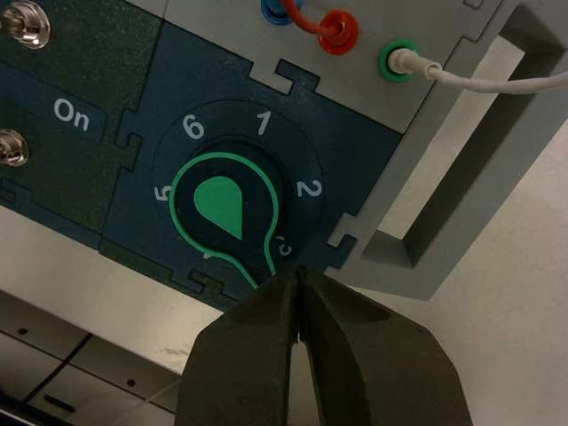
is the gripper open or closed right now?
closed, or nearly so
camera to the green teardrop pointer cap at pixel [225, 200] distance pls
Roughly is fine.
It's 14 cm away.
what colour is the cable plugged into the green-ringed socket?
the cable is white.
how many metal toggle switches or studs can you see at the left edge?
two
